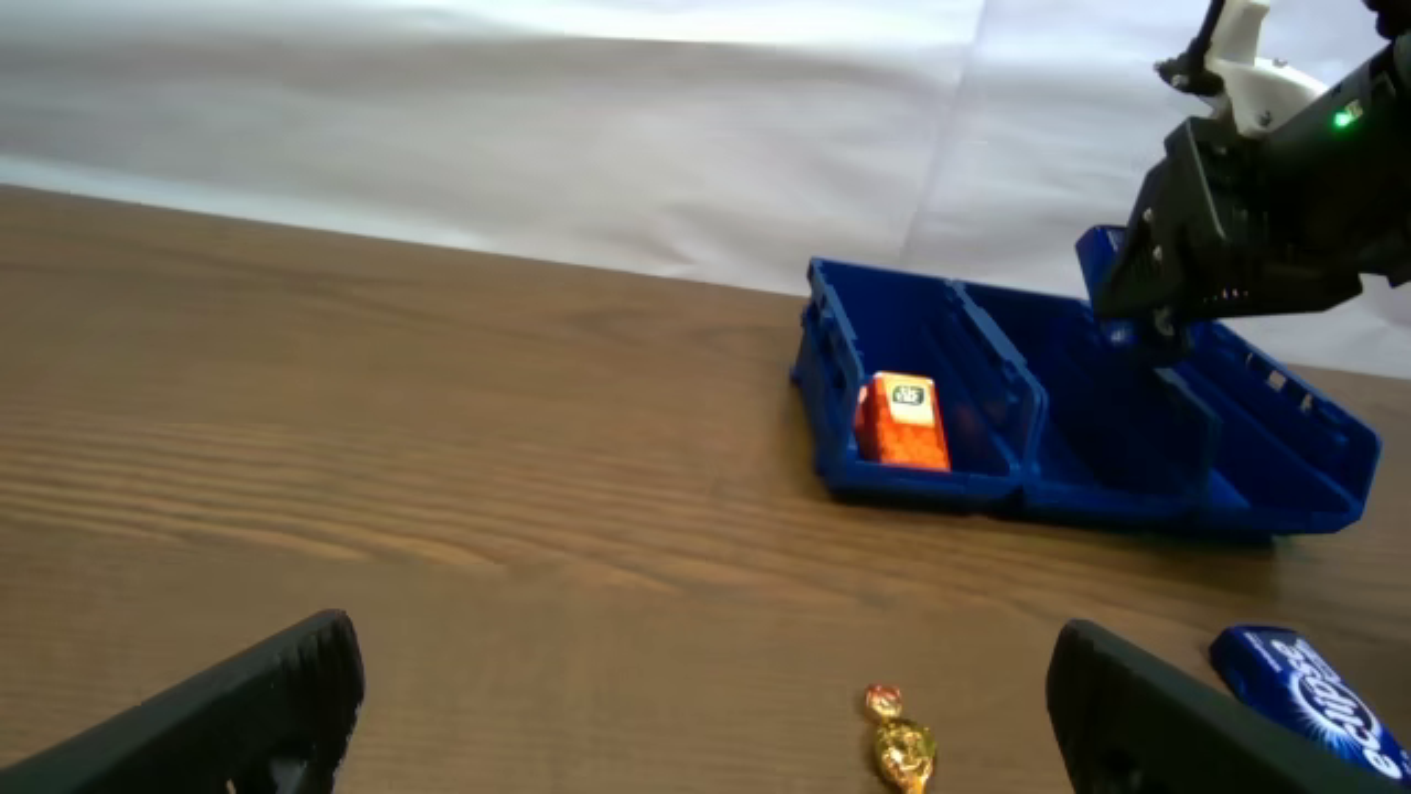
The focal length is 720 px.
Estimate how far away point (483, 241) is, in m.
0.597
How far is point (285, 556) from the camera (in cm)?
30.7
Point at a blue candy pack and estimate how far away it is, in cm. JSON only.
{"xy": [1275, 673], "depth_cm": 30.1}
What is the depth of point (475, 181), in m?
0.574
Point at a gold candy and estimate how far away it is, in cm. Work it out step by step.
Pixel: (905, 742)
Endpoints: (873, 743), (928, 734)
Size in pixels = √((928 - 873)² + (743 - 734)²) = 56 px
True size ≈ 2.1 cm
Distance = focal length · true size / size in pixels = 720 · 2.1 / 56 = 27.0 cm
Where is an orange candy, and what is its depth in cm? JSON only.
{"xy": [898, 426], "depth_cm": 39.0}
